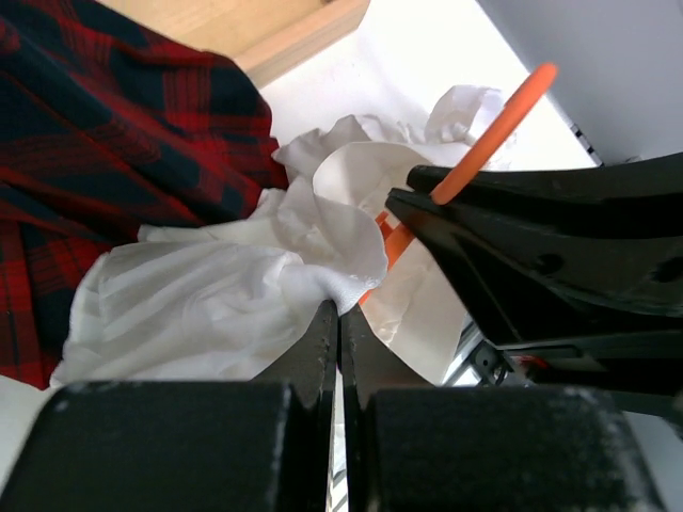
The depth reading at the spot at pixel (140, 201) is 23.8 centimetres.
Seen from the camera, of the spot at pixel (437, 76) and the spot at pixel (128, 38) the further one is the spot at pixel (437, 76).
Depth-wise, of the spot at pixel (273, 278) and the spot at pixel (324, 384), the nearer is the spot at pixel (324, 384).
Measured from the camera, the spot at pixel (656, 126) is 55.0 centimetres away.
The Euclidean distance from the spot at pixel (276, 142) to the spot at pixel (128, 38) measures 14.8 centimetres.
